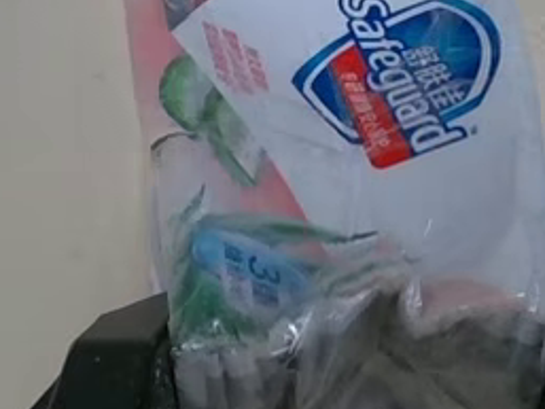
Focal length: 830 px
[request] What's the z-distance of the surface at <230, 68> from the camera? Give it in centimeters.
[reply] approximately 10.6 centimeters
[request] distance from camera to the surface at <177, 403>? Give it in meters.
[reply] approximately 0.083 meters
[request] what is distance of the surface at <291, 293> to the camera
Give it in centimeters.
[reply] approximately 8.3 centimeters
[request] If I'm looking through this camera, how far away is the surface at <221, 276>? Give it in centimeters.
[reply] approximately 8.3 centimeters
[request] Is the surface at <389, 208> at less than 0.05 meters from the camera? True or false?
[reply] false
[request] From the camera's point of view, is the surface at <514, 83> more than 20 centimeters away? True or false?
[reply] false
